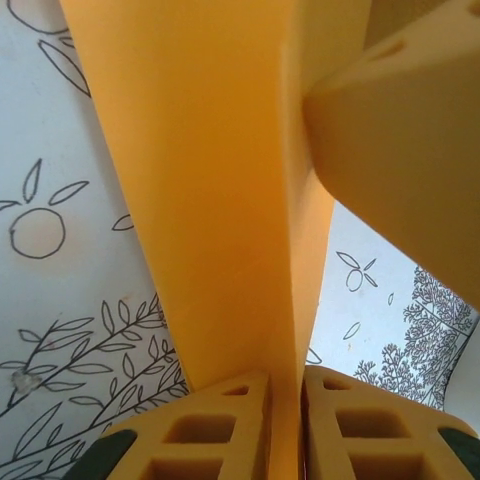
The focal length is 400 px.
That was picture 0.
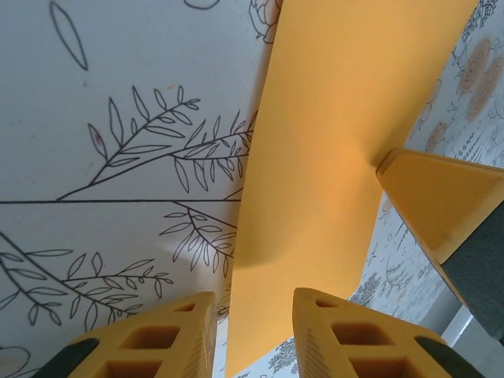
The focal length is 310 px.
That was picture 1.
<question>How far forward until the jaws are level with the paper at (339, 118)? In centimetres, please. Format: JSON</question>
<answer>{"estimate_cm": 3.2}</answer>
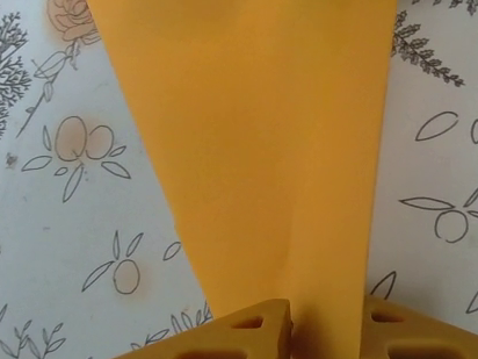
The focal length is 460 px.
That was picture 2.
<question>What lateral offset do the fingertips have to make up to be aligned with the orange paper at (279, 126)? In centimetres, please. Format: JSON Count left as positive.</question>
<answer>{"left_cm": 0.9}</answer>
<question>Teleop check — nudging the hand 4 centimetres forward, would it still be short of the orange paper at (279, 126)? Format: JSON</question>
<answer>{"estimate": false}</answer>
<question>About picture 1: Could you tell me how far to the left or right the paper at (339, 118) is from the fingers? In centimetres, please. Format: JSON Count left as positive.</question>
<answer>{"left_cm": -2.7}</answer>
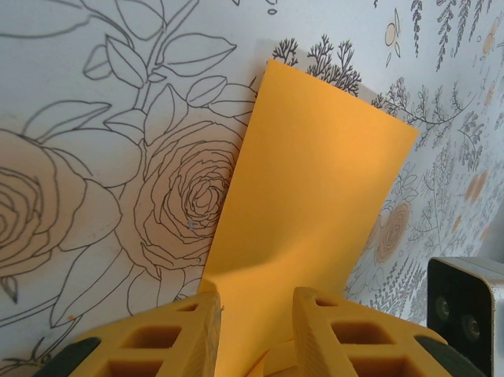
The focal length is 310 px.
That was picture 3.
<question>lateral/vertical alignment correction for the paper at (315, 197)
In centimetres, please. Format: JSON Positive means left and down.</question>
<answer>{"left_cm": -2.1, "down_cm": -2.2}</answer>
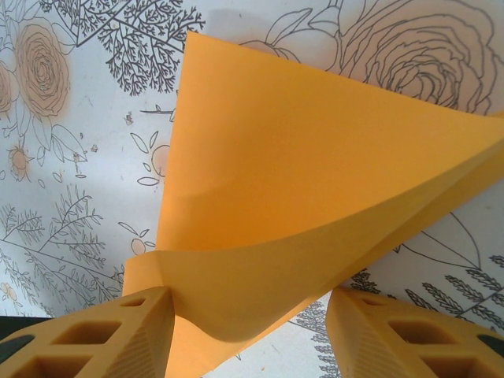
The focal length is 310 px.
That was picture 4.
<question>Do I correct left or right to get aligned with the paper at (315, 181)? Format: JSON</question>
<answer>{"estimate": "right"}</answer>
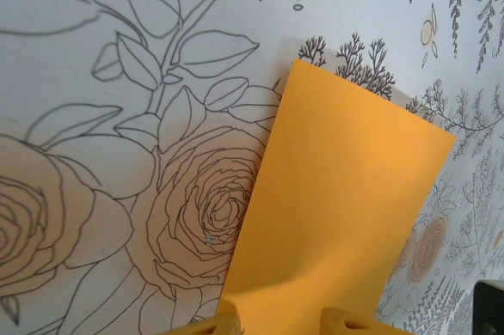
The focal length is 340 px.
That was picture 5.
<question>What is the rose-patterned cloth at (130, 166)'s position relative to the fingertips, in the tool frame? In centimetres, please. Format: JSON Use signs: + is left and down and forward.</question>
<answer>{"left_cm": 2.7, "down_cm": -5.2, "forward_cm": -1.4}</answer>
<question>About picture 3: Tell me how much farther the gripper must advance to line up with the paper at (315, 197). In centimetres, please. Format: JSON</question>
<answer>{"estimate_cm": 2.8}</answer>
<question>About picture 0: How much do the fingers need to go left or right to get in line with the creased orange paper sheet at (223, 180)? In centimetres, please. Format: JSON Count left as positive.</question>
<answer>{"left_cm": 1.1}</answer>
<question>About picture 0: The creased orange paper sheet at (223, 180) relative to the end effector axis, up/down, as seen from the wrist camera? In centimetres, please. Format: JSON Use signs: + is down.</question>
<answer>{"down_cm": -5.2}</answer>
